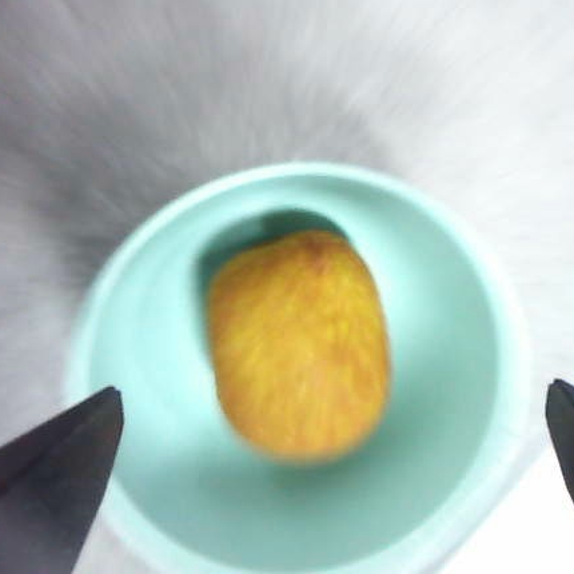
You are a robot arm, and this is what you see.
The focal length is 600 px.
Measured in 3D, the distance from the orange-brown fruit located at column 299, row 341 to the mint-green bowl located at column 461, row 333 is 0.050 m.
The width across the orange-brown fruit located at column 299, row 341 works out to 0.053 m.
